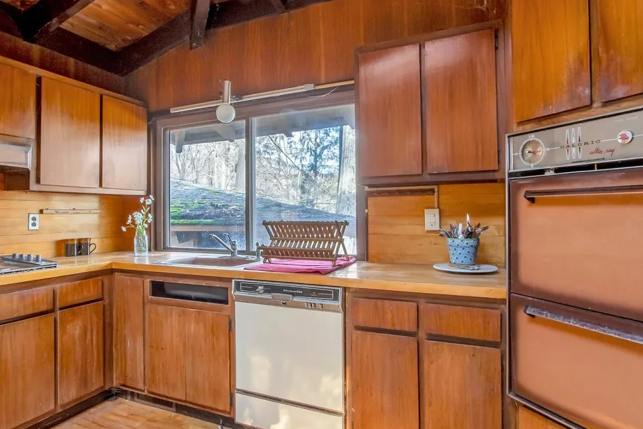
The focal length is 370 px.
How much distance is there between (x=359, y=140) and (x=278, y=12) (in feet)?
4.14

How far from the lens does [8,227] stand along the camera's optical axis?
2343 millimetres

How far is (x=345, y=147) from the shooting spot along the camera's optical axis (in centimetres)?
265

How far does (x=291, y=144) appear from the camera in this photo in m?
2.80

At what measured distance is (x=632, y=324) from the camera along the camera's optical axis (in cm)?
123

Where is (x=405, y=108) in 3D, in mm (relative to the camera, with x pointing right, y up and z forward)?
(442, 572, 2056)

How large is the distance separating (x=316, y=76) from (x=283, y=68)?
277mm

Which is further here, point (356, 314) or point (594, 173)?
point (356, 314)

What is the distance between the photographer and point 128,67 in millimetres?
3107

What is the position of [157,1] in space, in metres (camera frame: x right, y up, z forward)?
(-1.22, 1.59, 2.67)

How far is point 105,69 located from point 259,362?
273 centimetres

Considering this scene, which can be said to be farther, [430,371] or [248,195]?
[248,195]

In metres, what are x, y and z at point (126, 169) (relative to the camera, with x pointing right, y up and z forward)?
(-1.58, 0.37, 2.88)

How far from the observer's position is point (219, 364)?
2.12 m

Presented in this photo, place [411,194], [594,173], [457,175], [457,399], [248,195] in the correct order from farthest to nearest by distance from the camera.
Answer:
[248,195], [411,194], [457,175], [457,399], [594,173]

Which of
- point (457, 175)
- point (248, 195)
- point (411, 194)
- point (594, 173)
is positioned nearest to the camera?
point (594, 173)

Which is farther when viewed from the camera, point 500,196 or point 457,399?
point 500,196

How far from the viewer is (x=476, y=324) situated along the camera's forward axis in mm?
1651

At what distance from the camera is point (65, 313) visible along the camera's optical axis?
2.12 meters

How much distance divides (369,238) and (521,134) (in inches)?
44.4

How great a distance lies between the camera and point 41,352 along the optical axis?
2.00 m

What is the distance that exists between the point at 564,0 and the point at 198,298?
2.20 m

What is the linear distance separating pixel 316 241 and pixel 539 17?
1.43 m
